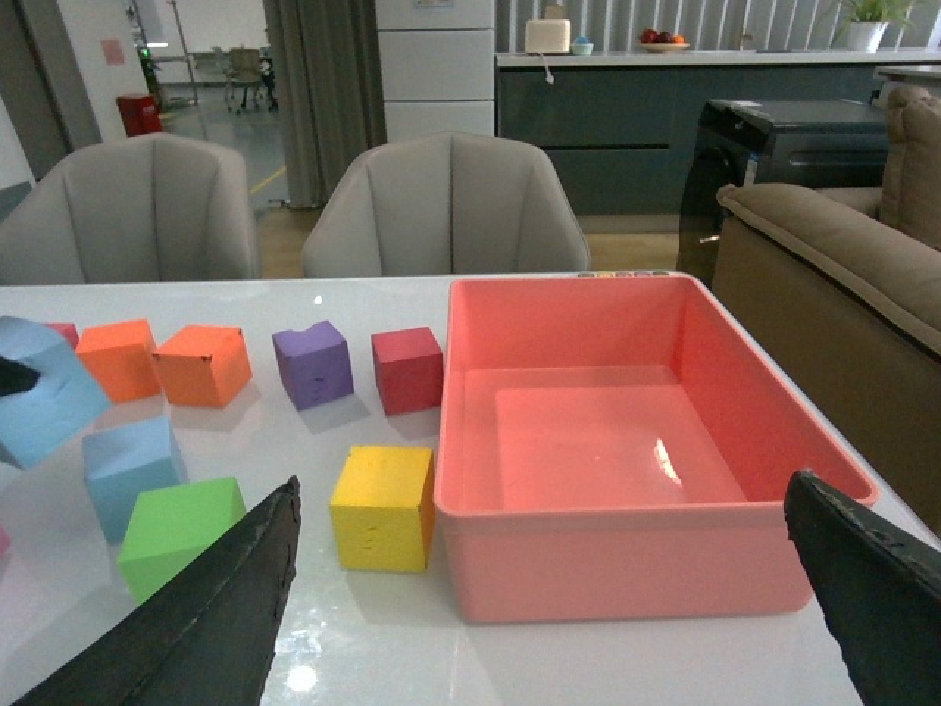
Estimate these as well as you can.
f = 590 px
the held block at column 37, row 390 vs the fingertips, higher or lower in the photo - higher
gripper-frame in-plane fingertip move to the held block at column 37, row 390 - left by 28cm, down by 13cm
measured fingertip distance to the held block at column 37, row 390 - 38cm
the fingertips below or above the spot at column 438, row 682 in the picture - above
